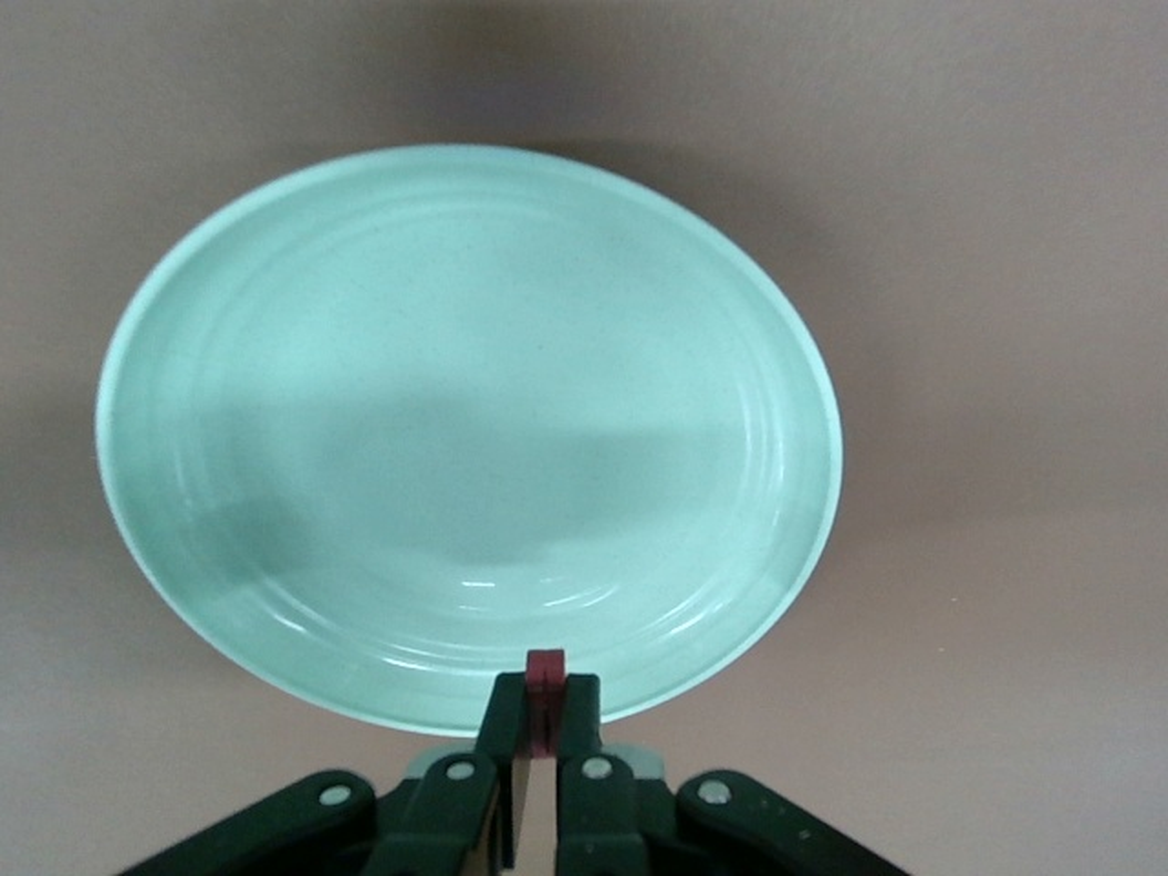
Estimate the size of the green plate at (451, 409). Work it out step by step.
Real size ≈ 19.0 cm
Opposite edges: (97, 440), (840, 440)
Size in the image = 840 - 97 = 743 px
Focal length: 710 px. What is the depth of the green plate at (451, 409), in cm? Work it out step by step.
Depth = focal length * real size / size in the image = 710 * 19.0 / 743 = 18.2 cm
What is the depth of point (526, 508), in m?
0.219
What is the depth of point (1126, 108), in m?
0.171
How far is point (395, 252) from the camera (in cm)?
17.1
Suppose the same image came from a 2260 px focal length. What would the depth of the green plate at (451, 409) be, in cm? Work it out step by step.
Depth = focal length * real size / size in the image = 2260 * 19.0 / 743 = 57.8 cm
